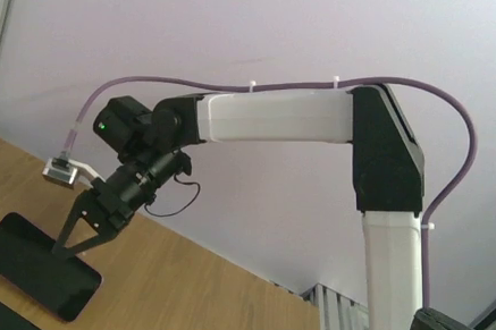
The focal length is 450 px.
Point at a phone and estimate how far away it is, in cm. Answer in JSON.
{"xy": [17, 248], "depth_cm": 56.0}
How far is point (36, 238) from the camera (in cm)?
57.2
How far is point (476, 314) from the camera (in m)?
0.798
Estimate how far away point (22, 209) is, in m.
0.662
